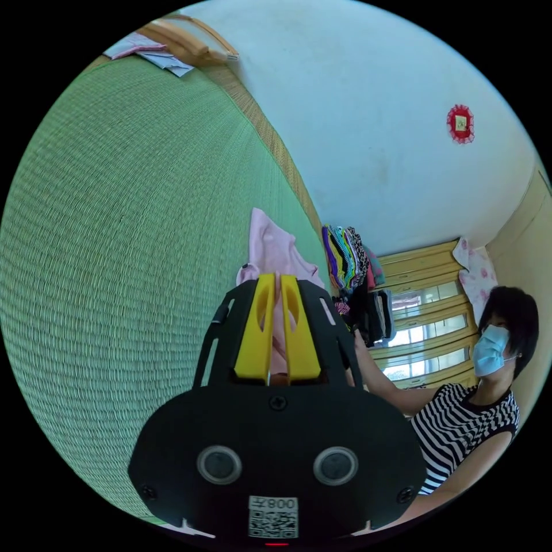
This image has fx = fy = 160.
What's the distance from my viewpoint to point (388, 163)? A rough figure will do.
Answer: approx. 69 centimetres
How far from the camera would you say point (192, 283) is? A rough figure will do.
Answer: approx. 16 centimetres
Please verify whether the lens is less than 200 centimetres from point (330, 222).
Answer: yes
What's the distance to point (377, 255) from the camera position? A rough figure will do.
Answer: approx. 177 centimetres
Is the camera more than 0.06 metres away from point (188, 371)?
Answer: yes
